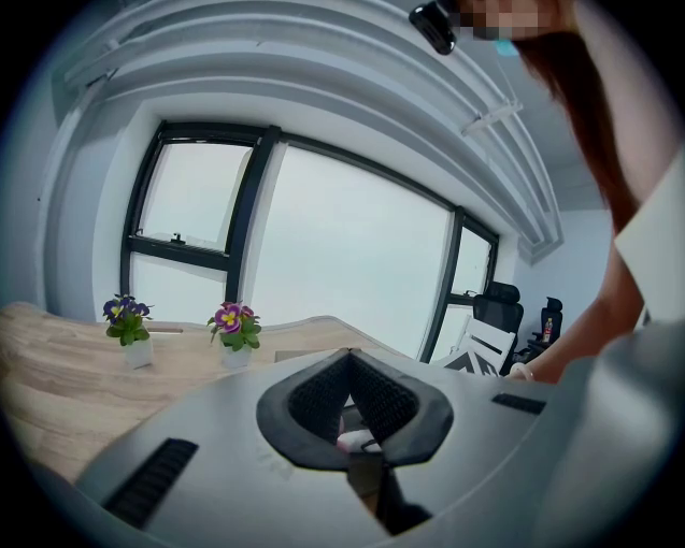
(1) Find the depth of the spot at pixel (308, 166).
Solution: 0.930 metres
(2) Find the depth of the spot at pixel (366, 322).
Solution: 1.205 metres
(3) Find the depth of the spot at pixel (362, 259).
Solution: 1.122 metres
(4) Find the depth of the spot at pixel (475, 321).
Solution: 0.817 metres
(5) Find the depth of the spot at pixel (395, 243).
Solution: 1.178 metres
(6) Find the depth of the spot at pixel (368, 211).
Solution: 1.083 metres
